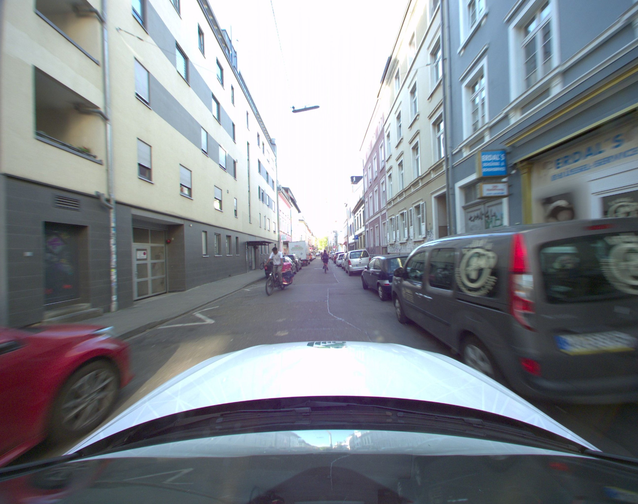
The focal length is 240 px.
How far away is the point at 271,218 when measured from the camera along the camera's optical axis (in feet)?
100

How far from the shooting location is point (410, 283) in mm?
4417

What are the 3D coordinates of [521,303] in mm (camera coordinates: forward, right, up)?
(2106, 1747, -464)

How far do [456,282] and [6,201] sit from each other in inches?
336

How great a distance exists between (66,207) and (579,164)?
12028mm

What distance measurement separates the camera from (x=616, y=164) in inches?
174

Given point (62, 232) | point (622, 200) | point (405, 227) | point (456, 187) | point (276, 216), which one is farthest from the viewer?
point (276, 216)

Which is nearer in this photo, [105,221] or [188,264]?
[105,221]

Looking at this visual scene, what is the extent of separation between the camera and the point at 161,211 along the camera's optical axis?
9.65 meters

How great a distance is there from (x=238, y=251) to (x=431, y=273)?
16.9 metres

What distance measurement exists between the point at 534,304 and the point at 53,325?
4353 mm

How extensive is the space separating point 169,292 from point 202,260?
2.29m

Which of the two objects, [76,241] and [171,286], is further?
[171,286]

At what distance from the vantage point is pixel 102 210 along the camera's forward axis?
7.02 metres

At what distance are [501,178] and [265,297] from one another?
8.22m

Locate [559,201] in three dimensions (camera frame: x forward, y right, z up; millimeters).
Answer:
(6586, 6522, 1336)

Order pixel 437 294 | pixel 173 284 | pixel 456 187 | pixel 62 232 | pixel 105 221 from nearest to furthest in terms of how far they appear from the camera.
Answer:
pixel 437 294
pixel 62 232
pixel 105 221
pixel 456 187
pixel 173 284

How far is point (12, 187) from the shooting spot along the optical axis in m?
5.03

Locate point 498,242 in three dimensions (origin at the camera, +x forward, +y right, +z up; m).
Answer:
(2.32, 1.70, 0.08)

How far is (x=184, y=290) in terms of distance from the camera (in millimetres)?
11126

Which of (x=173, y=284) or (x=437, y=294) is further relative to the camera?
(x=173, y=284)

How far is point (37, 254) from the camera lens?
541cm

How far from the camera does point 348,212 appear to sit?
165 feet
